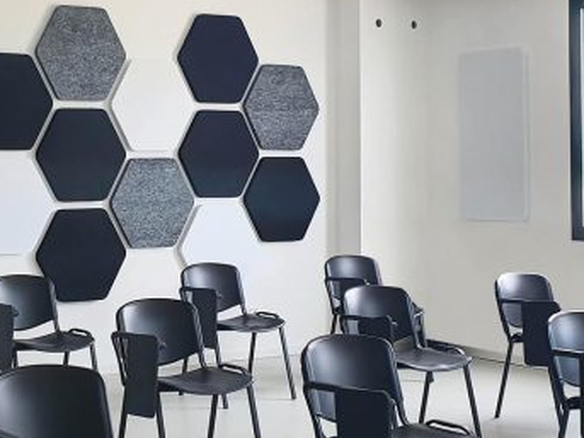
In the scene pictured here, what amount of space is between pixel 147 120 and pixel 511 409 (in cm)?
312

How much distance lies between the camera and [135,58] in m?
7.86

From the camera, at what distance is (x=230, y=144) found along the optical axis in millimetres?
8317

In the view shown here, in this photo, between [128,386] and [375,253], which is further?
[375,253]

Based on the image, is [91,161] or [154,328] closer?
[154,328]

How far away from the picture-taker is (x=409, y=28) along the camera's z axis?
351 inches

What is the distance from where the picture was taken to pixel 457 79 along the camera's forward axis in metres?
8.75

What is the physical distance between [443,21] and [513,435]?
3.86m

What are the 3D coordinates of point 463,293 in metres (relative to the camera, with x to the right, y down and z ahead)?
(1.29, 0.56, 8.71)

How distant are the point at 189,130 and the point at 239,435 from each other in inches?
110

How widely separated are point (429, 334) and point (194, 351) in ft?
12.9

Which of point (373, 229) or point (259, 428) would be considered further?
point (373, 229)

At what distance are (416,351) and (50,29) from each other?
3.35 meters

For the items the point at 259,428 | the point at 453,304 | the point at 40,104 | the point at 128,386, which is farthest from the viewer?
the point at 453,304

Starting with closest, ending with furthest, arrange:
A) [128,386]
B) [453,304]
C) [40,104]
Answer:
[128,386]
[40,104]
[453,304]

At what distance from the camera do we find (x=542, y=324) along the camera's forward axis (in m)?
5.89

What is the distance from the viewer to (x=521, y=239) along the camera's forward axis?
27.1ft

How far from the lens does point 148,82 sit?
790 centimetres

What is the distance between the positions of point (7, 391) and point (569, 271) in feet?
17.2

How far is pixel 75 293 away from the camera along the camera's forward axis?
7.57m

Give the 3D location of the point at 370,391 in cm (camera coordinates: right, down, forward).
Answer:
(26, 57, 386)

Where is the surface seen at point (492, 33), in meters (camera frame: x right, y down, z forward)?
(1.46, -1.35, 8.49)

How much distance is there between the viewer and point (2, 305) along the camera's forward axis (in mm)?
5494
